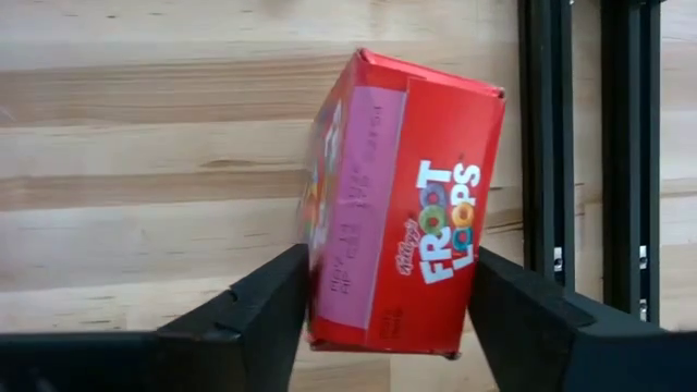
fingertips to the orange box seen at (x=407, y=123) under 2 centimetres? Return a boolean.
false

